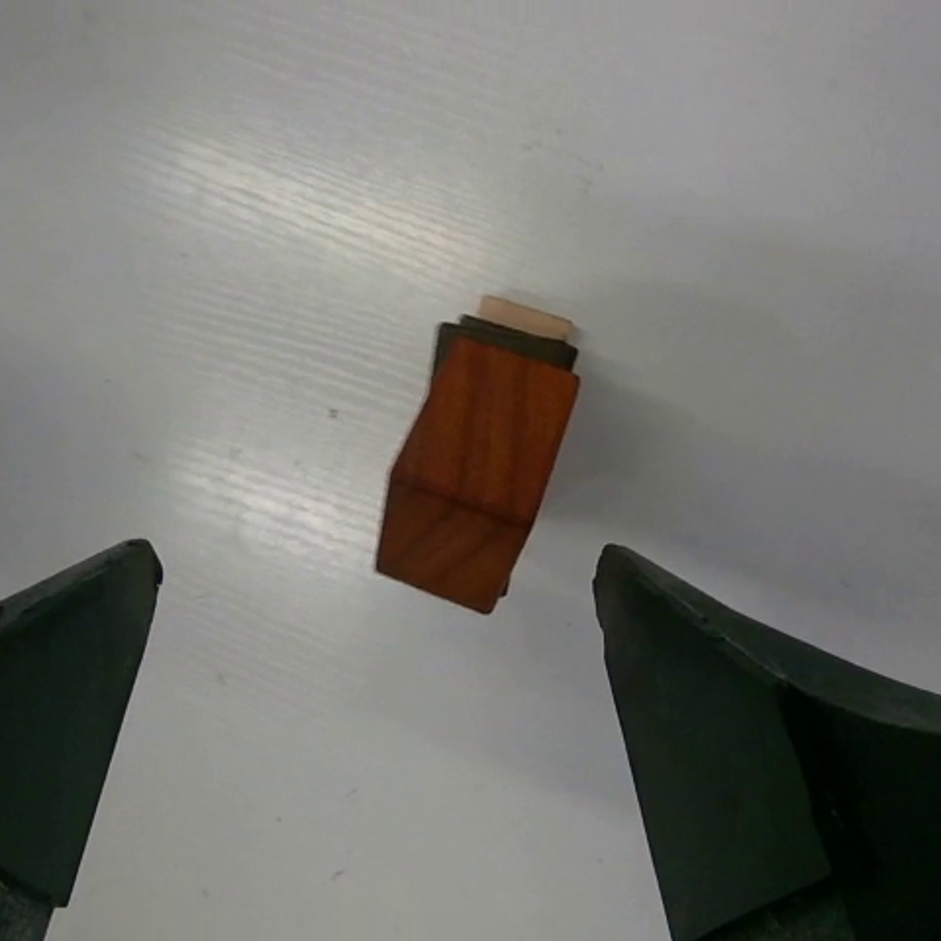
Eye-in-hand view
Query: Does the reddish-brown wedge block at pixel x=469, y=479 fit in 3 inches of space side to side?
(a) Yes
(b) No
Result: a
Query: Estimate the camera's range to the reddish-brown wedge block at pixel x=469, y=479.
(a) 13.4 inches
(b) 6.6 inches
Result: b
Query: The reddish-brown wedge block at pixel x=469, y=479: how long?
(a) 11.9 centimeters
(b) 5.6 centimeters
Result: b
